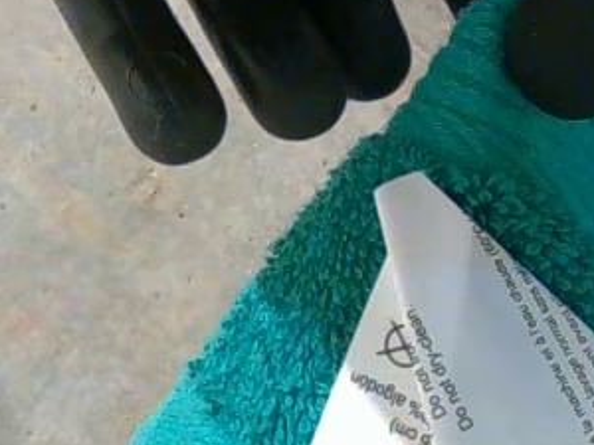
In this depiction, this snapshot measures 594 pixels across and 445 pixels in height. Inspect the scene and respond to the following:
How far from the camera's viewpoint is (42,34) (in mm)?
643

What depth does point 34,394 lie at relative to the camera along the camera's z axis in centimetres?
64.9

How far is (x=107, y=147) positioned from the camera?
64.4cm

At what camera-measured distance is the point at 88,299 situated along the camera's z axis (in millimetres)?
647

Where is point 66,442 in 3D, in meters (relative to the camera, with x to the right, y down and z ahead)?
(-0.178, 0.169, 0.649)

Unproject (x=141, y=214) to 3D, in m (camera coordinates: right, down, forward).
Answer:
(-0.123, -0.008, 0.645)

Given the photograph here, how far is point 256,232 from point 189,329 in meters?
0.093

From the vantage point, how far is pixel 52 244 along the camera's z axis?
646 mm

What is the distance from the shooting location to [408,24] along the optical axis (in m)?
0.640

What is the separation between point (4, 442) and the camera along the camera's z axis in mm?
649

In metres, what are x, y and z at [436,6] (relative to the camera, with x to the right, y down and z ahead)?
(0.119, -0.184, 0.641)

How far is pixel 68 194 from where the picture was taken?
25.41 inches

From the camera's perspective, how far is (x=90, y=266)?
2.120 feet
